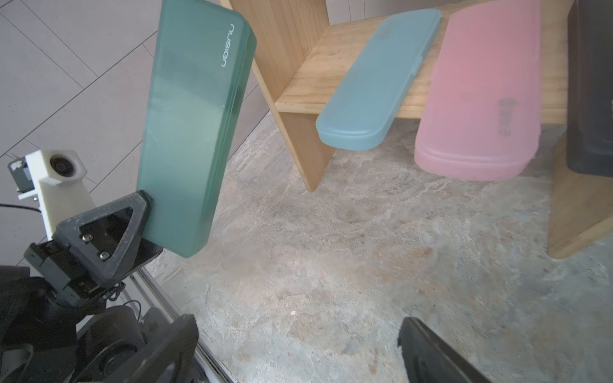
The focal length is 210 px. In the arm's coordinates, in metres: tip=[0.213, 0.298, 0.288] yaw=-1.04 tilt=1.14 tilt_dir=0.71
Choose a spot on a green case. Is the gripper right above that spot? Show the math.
Green case: pixel (195, 126)
Where the gripper would land: (369, 360)
Gap right in the picture: about -0.085 m
Gap up in the picture: about 0.142 m
Picture right, in the arm's axes = (cos(yaw), sin(yaw)) = (cos(-1.04), sin(-1.04)) = (0.506, -0.862)
Picture up, in the arm's axes = (-sin(yaw), cos(yaw)) = (0.862, 0.506)
Move = gap right * picture right + gap up * picture up = -0.085 * (0.506, -0.862) + 0.142 * (0.862, 0.506) = (0.079, 0.145) m
Goal = tip + move = (0.213, 0.298) + (0.079, 0.145) = (0.292, 0.443) m
Distance to move = sqrt(0.079^2 + 0.145^2) = 0.165 m
Lined up (within 0.02 m)? 0.165 >= 0.02, so no
